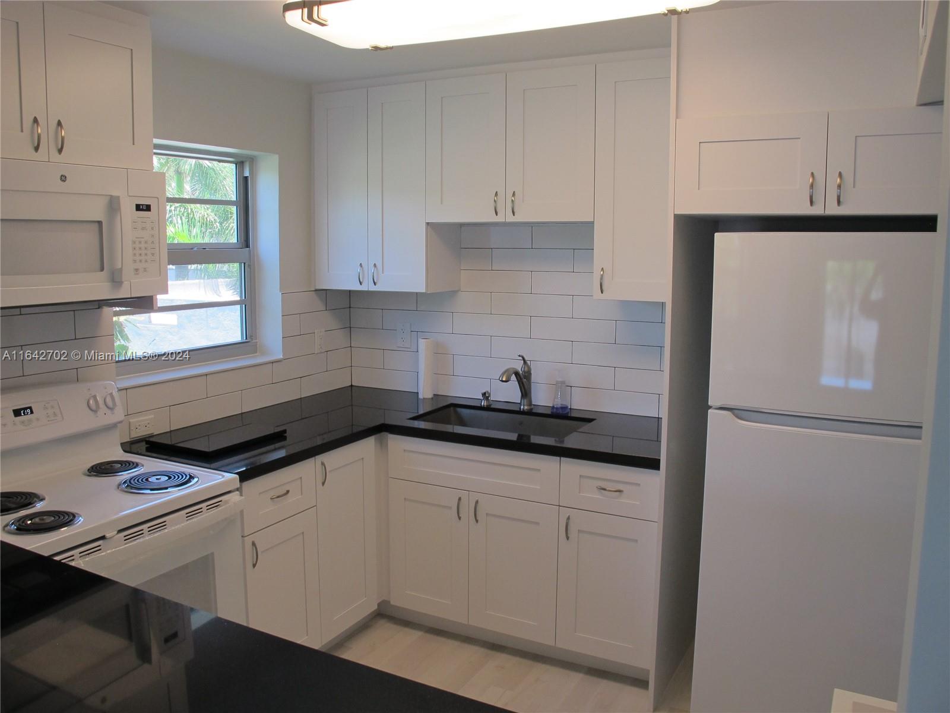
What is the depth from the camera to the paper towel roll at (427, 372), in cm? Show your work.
Opposite edges: (426, 338), (426, 398)
Physical span across the view ≈ 28.4 cm
Apparent span = 398 - 338 = 60 px
Focal length ≈ 790 px
Distance = focal length * physical span / apparent span = 790 * 28.4 / 60 = 373.9 cm
